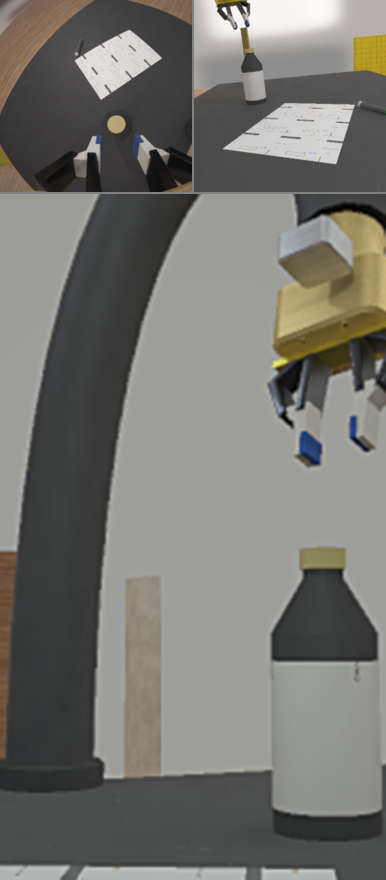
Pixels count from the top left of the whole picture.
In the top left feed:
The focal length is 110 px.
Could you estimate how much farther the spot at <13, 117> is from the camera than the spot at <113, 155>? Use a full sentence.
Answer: The depth gap between the spot at <113, 155> and the farther spot at <13, 117> is 13.2 centimeters.
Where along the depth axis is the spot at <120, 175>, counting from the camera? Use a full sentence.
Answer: Seen from the camera, the spot at <120, 175> lies at a depth of 29.3 centimeters.
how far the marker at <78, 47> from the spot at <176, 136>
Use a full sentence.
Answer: The 3D distance between the marker at <78, 47> and the spot at <176, 136> comes to 52.0 centimeters.
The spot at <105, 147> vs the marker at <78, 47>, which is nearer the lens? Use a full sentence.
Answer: Between the spot at <105, 147> and the marker at <78, 47>, the one that comes first in depth is the spot at <105, 147>.
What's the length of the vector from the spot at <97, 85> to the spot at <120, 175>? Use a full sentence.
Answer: In the real scene, the spot at <97, 85> and the spot at <120, 175> are separated by 32.5 centimeters, point to point.
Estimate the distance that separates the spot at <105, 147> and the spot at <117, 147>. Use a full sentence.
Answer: The spot at <105, 147> and the spot at <117, 147> sit about 4.0 centimeters from each other.
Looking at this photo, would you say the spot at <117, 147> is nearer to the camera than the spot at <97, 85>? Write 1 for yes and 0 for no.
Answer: 1
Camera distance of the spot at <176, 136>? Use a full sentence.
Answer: The spot at <176, 136> has a depth from the camera of 28.7 centimeters.
